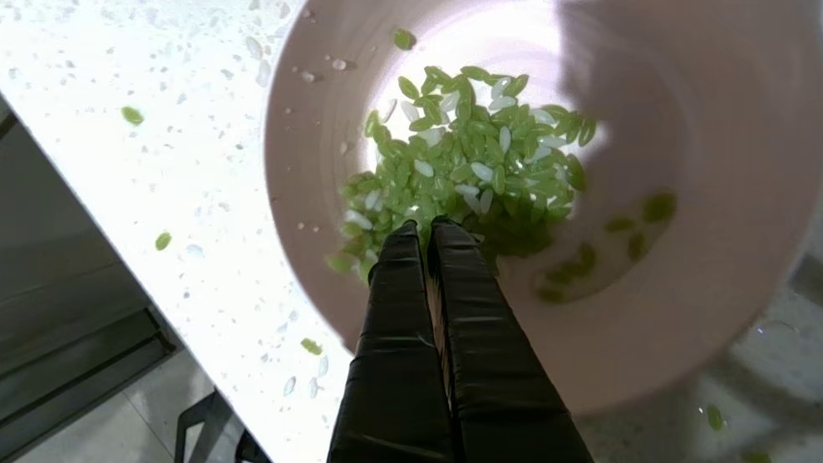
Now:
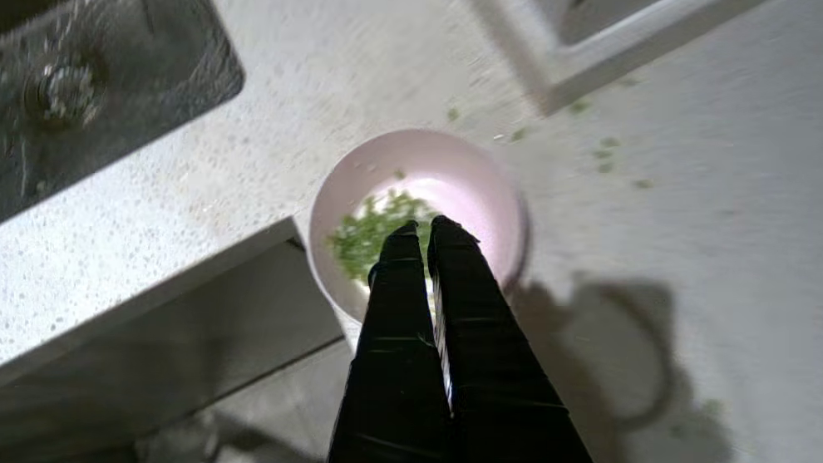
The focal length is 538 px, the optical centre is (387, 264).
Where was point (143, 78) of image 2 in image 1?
out of view
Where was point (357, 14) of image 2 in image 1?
out of view
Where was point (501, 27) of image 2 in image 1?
out of view
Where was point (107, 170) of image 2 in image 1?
out of view
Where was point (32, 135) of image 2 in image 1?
out of view
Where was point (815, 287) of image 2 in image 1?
out of view
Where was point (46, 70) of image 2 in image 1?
out of view
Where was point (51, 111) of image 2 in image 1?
out of view
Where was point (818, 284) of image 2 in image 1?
out of view
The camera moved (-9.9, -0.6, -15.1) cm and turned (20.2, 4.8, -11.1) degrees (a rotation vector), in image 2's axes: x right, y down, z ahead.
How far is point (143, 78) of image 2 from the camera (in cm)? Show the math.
Match in image 1: out of view, so can't triangulate
Depth ≈ 64.5 cm
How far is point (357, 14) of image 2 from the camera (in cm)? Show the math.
Match in image 1: out of view, so can't triangulate
Depth ≈ 37.3 cm
